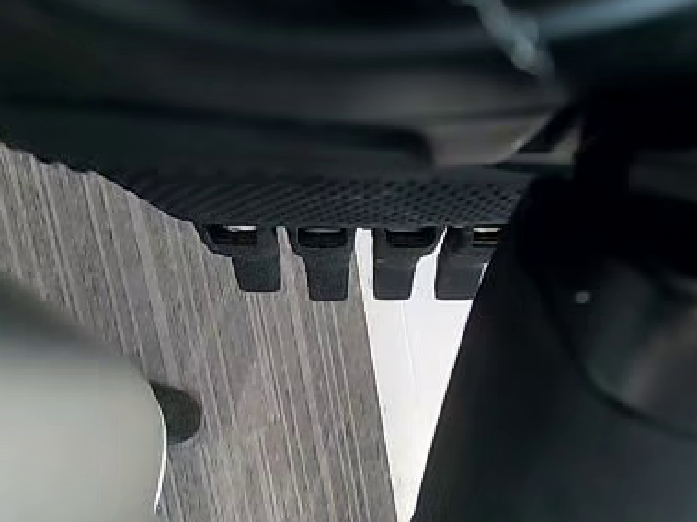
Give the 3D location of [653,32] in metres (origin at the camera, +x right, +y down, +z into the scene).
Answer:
(0.024, -0.018, 0.047)

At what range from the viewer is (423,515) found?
0.066m

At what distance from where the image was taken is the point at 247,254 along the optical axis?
0.127 metres

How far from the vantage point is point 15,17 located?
1.93 inches

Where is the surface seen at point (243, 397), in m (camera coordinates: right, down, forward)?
(-0.135, 0.176, 0.692)

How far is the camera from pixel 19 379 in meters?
0.168

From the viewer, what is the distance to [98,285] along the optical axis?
2.021ft

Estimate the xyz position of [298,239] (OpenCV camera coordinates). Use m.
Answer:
(-0.010, -0.004, 0.121)

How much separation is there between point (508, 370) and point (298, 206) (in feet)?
0.151

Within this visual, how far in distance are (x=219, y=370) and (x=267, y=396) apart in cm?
7.5

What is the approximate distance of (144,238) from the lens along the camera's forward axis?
2.120 feet

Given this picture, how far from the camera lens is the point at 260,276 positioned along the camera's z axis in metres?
0.139

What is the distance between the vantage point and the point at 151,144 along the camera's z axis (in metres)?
0.060

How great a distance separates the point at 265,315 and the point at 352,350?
143mm

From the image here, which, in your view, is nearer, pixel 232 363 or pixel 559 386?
pixel 559 386

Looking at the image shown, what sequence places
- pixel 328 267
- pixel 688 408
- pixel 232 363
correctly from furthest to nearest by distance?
pixel 232 363 > pixel 328 267 > pixel 688 408

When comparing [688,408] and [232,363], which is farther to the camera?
[232,363]

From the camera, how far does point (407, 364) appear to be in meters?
0.721

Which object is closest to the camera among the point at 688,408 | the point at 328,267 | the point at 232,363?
the point at 688,408

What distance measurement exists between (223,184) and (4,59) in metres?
0.033

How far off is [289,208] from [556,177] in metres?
0.043

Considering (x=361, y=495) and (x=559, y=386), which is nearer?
(x=559, y=386)

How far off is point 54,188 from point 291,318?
30.5 cm
